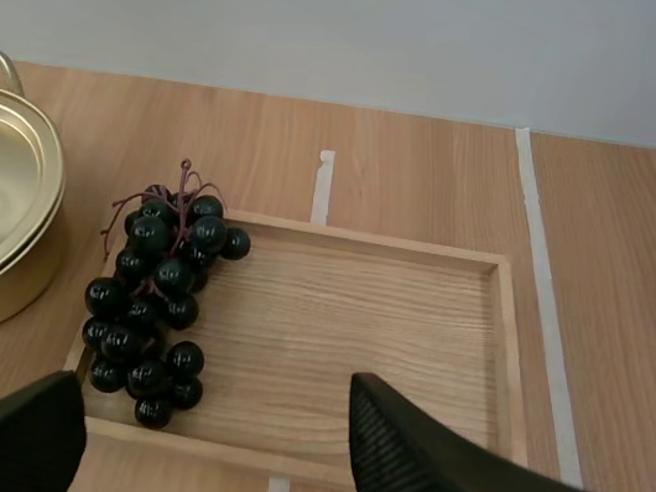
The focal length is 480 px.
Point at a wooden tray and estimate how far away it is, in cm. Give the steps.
Pixel: (323, 305)
Edge pixels: (285, 474), (326, 227)
Span in pixels = sqrt((326 - 285)^2 + (474 - 227)^2) = 250 px
Real span ≈ 15.7 cm
Depth = focal length * real span / span in pixels = 480 * 15.7 / 250 = 30.1 cm
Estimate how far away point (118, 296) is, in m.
0.260
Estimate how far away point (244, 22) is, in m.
0.372
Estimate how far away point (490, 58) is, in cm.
36.3
